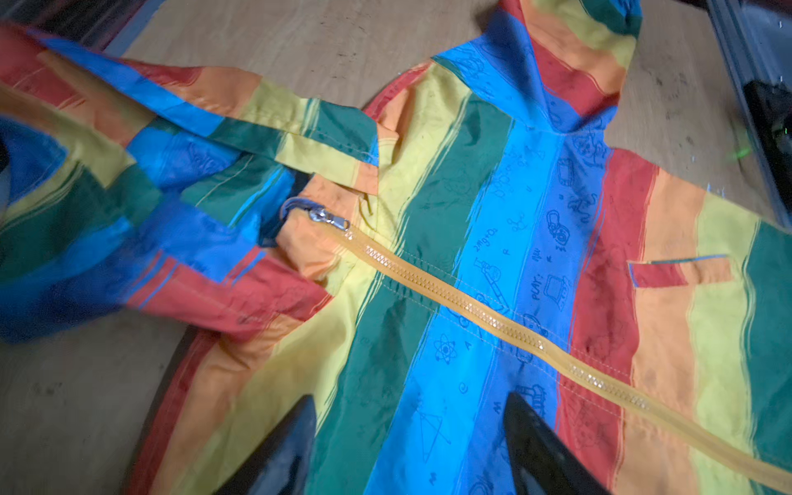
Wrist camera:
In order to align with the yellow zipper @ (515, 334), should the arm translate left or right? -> right
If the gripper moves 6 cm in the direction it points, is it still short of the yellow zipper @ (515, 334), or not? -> yes
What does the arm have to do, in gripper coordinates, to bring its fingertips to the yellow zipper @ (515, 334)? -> right 9.3 cm; down 7.0 cm; forward 10.5 cm
